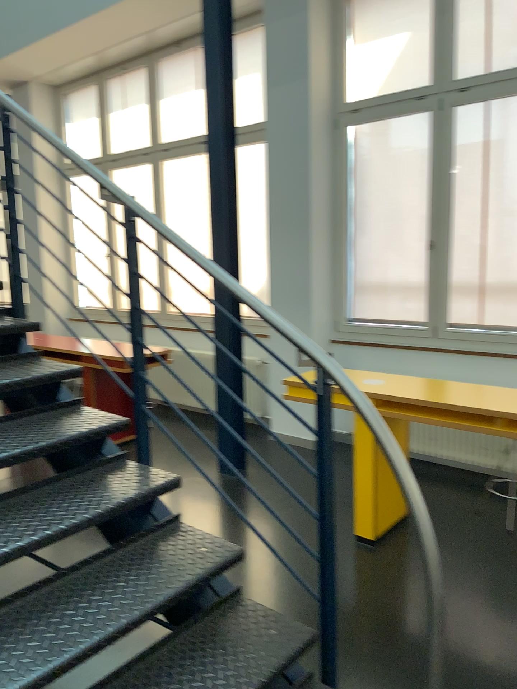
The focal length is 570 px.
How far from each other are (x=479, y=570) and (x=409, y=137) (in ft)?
10.3

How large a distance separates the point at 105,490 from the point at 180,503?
6.34 ft

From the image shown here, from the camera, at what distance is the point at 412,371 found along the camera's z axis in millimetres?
4504

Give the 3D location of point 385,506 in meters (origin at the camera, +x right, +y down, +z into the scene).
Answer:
(0.75, 0.99, 3.36)

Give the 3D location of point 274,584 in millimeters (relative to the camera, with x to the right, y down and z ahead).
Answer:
(85, 1212, 2814)

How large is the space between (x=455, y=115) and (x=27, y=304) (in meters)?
3.28

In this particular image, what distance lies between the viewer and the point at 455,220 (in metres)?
4.32

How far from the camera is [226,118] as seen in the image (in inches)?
159

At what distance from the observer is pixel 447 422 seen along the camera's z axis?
2.99 metres

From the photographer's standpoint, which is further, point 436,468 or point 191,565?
point 436,468

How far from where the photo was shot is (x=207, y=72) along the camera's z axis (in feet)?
13.1

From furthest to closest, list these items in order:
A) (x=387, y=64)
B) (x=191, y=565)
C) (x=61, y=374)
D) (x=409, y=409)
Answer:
(x=387, y=64) → (x=409, y=409) → (x=61, y=374) → (x=191, y=565)

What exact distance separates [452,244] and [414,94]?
1.17 meters

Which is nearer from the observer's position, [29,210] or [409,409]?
[29,210]

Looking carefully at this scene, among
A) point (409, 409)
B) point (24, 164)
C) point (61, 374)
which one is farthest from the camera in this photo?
point (409, 409)

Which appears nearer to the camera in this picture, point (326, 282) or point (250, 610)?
point (250, 610)

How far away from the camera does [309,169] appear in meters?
4.56

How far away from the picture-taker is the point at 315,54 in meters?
4.46

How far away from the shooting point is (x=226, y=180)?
4066 millimetres

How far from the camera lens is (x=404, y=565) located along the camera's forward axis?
303 cm

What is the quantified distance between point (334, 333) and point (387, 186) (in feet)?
4.25

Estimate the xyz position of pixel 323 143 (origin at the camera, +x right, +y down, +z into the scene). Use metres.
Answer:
(0.53, -1.57, 4.64)

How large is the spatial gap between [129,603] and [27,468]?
2.14 ft
